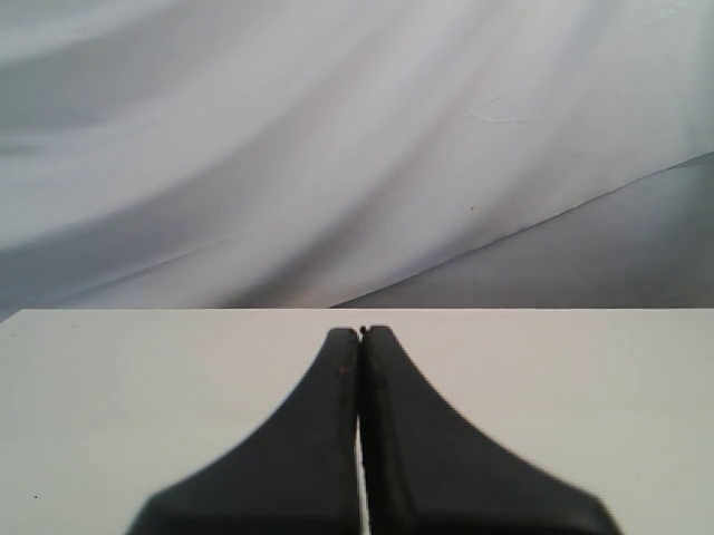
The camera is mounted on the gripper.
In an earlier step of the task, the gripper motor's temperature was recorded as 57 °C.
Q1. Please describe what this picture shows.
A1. The picture shows two dark gripper fingers above a bare, pale tabletop, with a whitish-grey cloth hanging behind it.

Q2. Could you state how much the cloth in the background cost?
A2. The price of the cloth cannot be determined from the photo.

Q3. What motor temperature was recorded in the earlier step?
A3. 57 °C

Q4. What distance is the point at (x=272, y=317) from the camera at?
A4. ~699 mm

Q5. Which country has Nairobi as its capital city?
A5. Kenya

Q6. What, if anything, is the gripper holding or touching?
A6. Nothing visible

